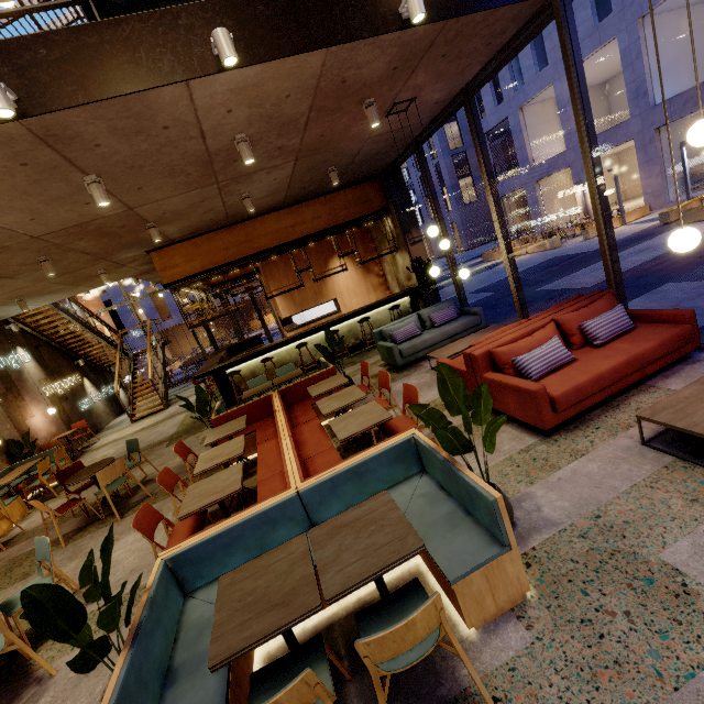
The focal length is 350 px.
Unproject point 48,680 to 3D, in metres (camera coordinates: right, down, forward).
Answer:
(-2.67, 2.89, 3.10)

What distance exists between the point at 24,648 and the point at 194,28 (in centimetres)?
582

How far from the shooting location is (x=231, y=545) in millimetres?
2898

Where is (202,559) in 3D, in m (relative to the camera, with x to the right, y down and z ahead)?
(-1.21, 1.68, 2.85)

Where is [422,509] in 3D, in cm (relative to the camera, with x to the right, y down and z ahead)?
(56, 126, 280)

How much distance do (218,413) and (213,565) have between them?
13.5ft

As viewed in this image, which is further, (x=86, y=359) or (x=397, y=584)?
(x=86, y=359)

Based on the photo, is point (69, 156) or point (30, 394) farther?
point (30, 394)

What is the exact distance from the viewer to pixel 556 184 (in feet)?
85.5

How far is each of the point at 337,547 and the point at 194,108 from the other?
4.57 metres

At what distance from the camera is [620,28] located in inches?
690

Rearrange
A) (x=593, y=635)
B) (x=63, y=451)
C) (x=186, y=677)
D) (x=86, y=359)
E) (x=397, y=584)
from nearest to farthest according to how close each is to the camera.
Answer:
(x=593, y=635) < (x=186, y=677) < (x=397, y=584) < (x=63, y=451) < (x=86, y=359)

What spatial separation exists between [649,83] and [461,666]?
2583 centimetres

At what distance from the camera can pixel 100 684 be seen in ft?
9.41

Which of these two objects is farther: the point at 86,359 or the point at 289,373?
the point at 86,359

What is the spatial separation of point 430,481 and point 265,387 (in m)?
4.81

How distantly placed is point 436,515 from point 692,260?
10826mm

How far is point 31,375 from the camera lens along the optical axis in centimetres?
1123

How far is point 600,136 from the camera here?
801 inches

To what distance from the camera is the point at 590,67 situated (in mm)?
21344

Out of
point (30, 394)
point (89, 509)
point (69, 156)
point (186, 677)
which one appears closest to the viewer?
point (186, 677)

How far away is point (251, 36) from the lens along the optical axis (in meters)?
3.49

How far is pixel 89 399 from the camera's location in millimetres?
13859
